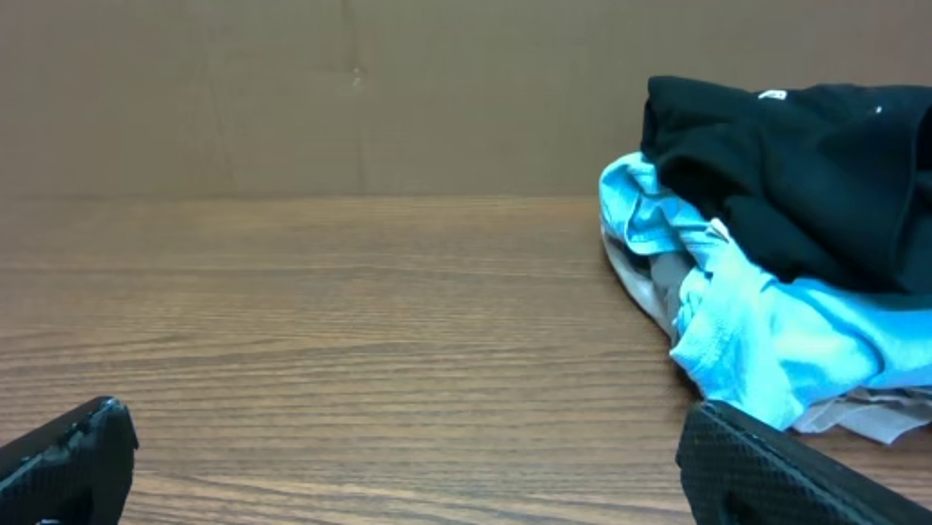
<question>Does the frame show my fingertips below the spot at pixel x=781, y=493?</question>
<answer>No.</answer>
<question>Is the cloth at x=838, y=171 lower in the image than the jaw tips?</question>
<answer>No.</answer>
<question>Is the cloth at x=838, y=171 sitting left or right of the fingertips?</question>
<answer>Hmm, right.</answer>
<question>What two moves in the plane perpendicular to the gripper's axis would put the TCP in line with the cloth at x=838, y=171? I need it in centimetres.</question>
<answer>Move 22.7 cm to the right and 3.5 cm down.</answer>
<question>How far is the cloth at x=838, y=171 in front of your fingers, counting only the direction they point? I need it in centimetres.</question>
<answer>21.9 cm or so.</answer>
